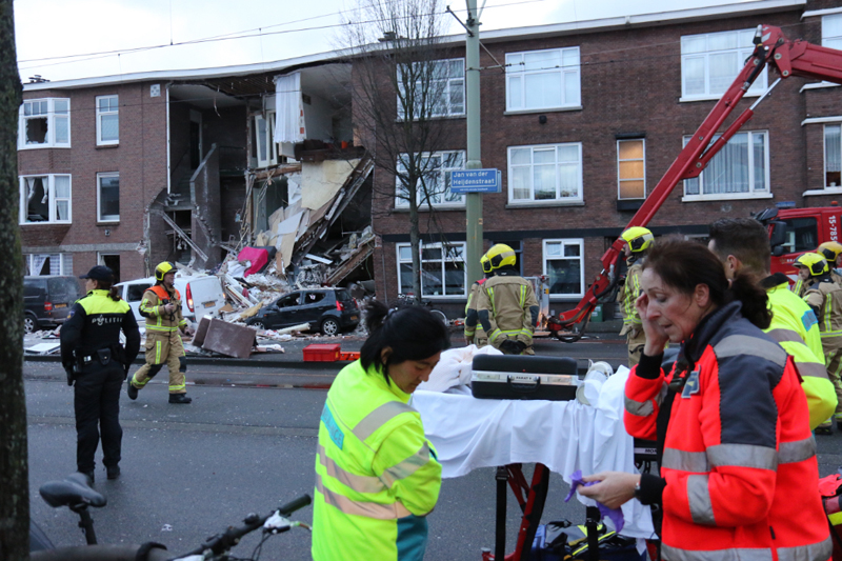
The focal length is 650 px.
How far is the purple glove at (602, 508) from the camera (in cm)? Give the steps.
Endpoints: (570, 487), (624, 520)
Actual size ≈ 25.4 cm
Size in the image = sqrt((624 - 570)^2 + (520 - 487)^2) = 63 px
Depth = focal length * actual size / size in the image = 650 * 25.4 / 63 = 262.1 cm
